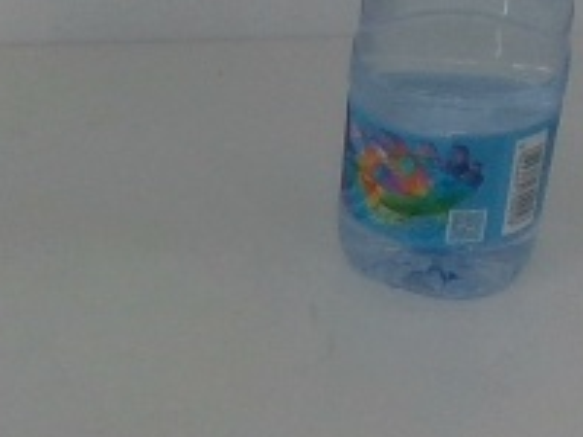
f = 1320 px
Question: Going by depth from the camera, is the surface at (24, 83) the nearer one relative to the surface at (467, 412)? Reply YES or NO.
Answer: NO

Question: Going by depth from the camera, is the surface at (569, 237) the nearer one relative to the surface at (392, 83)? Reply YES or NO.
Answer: NO

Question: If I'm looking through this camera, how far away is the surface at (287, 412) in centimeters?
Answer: Roughly 39.4 centimetres.

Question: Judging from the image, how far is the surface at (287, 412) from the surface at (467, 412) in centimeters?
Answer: roughly 5.3 centimetres

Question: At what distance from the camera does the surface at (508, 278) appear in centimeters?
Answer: Around 45.2 centimetres.

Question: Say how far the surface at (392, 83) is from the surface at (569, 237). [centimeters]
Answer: Roughly 10.8 centimetres.

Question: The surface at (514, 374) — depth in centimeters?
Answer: That's 41.7 centimetres.

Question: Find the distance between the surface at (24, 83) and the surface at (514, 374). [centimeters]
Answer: Close to 26.9 centimetres.

